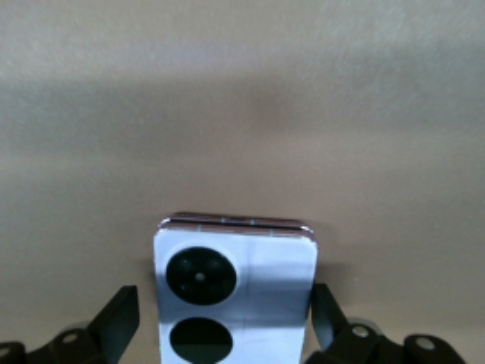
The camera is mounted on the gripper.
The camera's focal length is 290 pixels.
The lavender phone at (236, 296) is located 33 mm from the end effector's fingertips.
